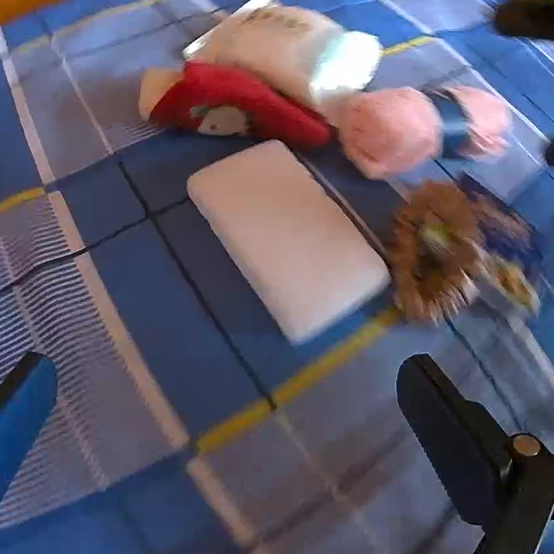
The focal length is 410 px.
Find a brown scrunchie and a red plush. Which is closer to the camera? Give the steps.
Brown scrunchie: pixel (435, 231), depth: about 17.4 cm
Red plush: pixel (213, 99), depth: about 21.2 cm
Compare the depths: 17.4 < 21.2
Closer to the camera: brown scrunchie
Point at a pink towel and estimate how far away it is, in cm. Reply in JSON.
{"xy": [390, 129], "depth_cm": 20.3}
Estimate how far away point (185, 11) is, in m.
0.308
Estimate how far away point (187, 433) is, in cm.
15.6
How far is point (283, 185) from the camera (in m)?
0.204
